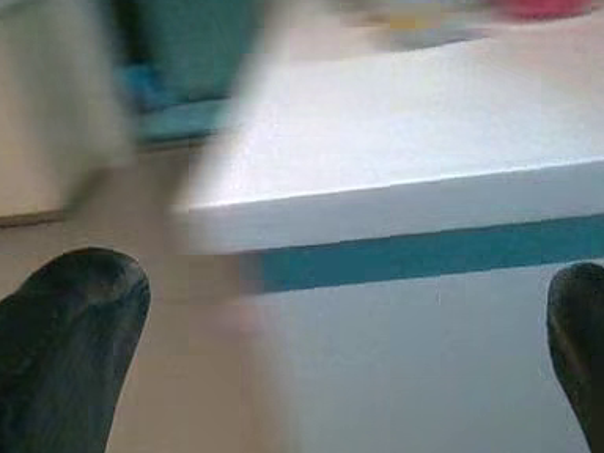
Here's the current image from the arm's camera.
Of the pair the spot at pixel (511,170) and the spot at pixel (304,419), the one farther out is the spot at pixel (304,419).
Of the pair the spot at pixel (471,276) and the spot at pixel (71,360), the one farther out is the spot at pixel (471,276).
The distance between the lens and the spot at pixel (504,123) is thirty-nine centimetres.
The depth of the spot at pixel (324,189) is thirty-six centimetres.
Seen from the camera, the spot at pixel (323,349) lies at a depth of thirty-seven centimetres.
